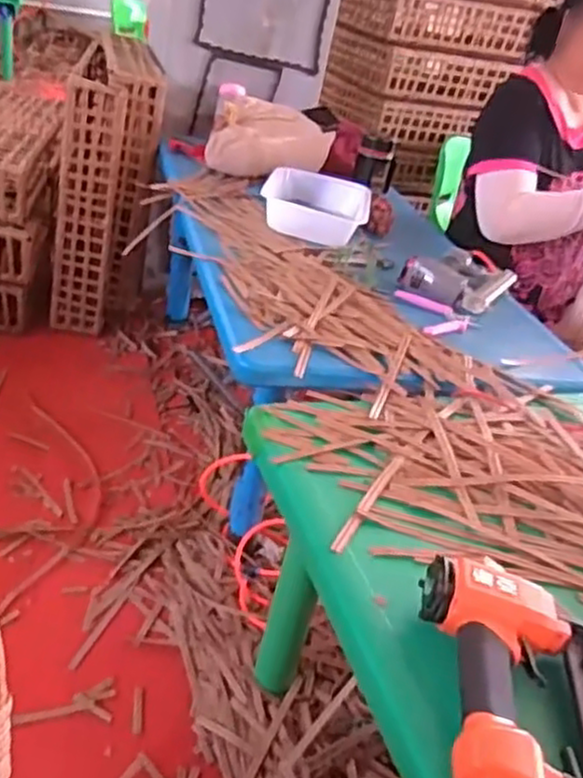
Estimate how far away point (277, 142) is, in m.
1.683
